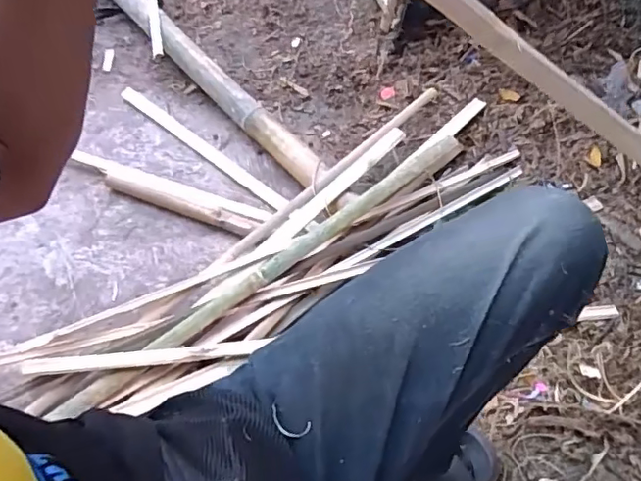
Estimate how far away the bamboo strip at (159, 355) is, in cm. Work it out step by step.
Opposite edges: (19, 369), (262, 347)
Physical size ≈ 36.6 cm
Size in pixels = √((262 - 19)² + (369 - 347)²) = 244 px
Focal length ≈ 550 px
Distance = focal length · physical size / size in pixels = 550 · 36.6 / 244 = 82.5 cm
